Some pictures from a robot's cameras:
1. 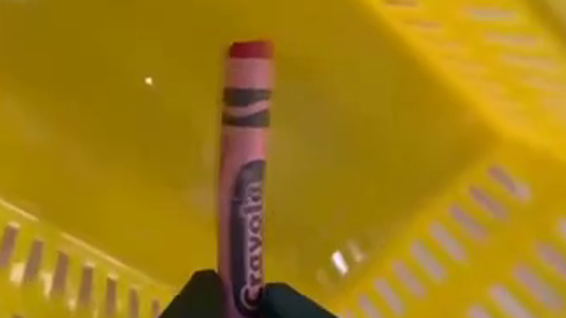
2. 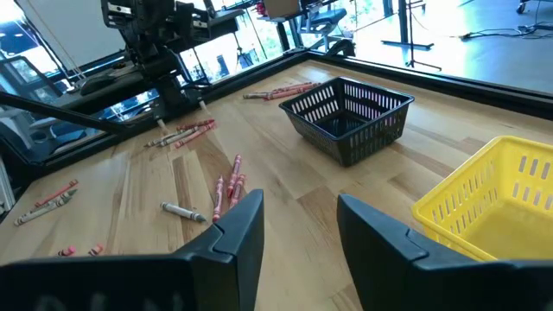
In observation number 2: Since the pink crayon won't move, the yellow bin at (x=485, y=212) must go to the left in the image to meet it.
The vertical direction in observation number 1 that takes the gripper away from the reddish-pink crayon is down.
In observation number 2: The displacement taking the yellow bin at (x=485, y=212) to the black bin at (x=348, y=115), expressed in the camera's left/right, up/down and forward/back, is 64 mm left, 110 mm up and 206 mm forward.
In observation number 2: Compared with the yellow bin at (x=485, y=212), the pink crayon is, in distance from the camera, farther.
